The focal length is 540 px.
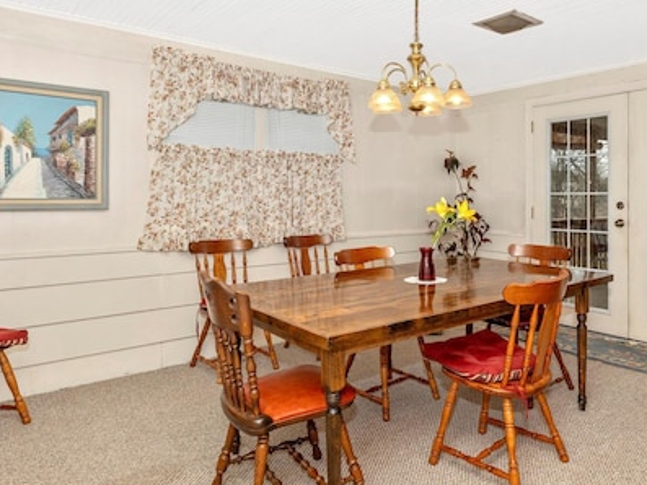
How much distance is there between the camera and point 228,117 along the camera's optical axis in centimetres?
430

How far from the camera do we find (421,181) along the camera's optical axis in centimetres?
545

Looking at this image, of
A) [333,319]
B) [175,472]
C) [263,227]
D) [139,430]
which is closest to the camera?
[333,319]

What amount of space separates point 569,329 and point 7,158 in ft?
14.4

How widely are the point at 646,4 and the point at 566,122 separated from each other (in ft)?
5.96

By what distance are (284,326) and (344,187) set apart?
2.96 metres

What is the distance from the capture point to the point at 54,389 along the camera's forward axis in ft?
12.4

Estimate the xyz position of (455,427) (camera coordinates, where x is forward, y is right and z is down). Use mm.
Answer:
(2872, 716, 992)

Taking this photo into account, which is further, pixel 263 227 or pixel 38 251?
pixel 263 227

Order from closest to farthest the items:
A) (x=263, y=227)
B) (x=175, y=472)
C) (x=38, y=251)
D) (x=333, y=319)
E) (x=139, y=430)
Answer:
(x=333, y=319)
(x=175, y=472)
(x=139, y=430)
(x=38, y=251)
(x=263, y=227)

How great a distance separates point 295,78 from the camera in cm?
451

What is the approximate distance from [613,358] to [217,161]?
10.9 ft

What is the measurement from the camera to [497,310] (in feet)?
7.67

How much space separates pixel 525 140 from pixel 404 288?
9.90ft

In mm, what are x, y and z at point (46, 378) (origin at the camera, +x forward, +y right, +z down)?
(3775, -1724, 856)

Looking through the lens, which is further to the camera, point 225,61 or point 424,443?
point 225,61

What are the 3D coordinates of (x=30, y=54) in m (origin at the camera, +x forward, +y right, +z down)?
(3.62, -1.79, -1.17)

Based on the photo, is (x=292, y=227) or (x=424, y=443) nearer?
(x=424, y=443)

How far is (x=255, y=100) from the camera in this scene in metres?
4.33

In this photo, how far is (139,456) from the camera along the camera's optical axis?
2.78 m

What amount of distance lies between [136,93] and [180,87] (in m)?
0.29

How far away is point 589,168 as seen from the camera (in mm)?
4507

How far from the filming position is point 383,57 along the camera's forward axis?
14.1 ft
